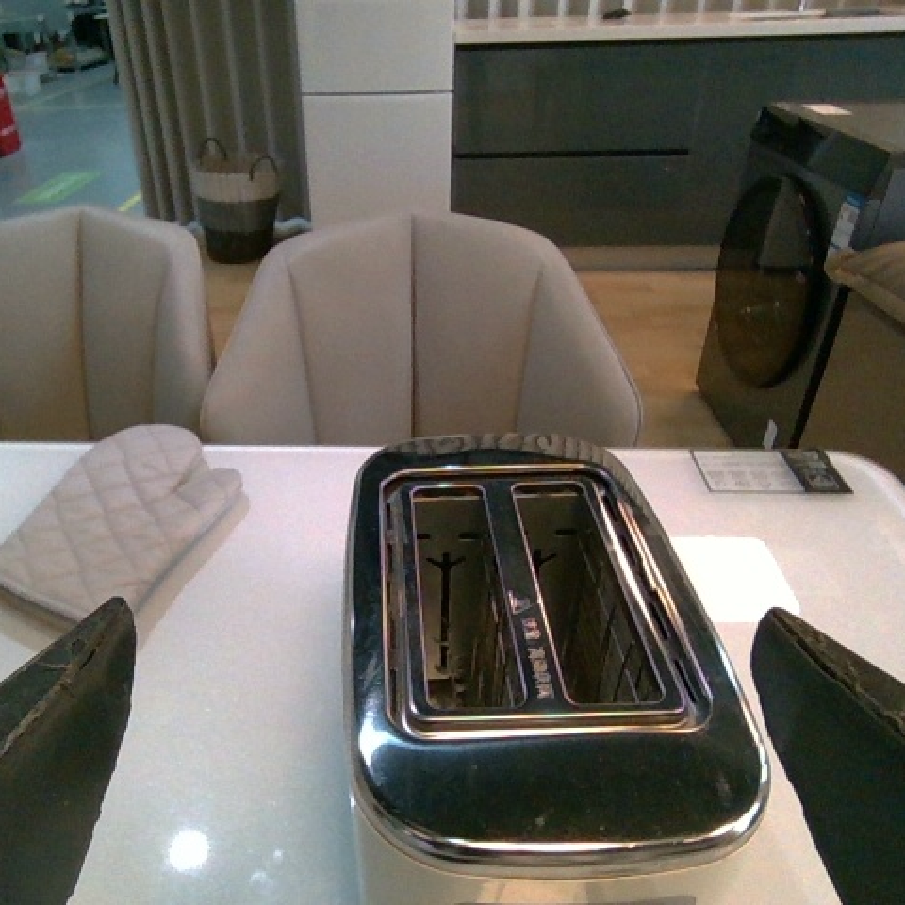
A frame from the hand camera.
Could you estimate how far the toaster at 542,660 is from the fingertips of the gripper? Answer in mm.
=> I estimate 212 mm.
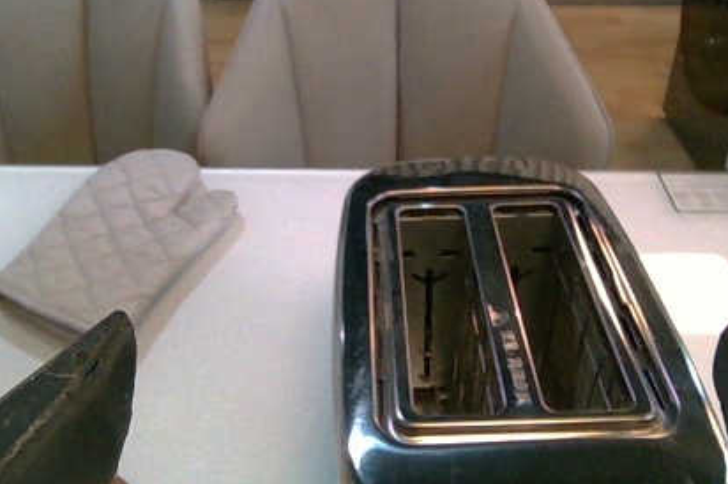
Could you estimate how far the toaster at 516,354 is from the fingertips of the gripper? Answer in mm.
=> I estimate 216 mm.
